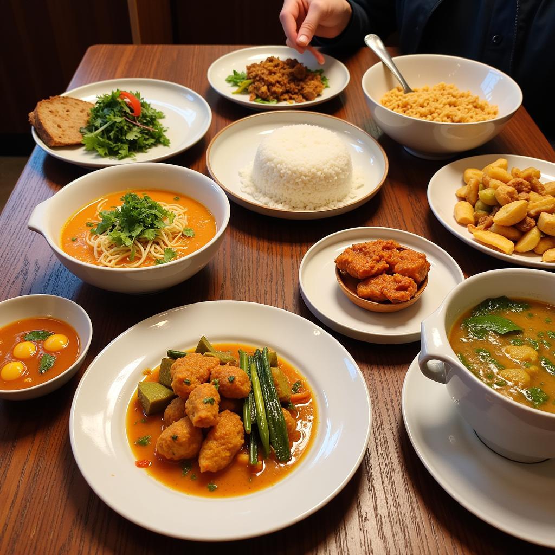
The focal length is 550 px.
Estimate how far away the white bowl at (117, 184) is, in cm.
54.3
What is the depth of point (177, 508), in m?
0.414
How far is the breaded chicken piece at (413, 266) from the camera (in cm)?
51.8
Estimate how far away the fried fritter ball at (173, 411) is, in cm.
41.7
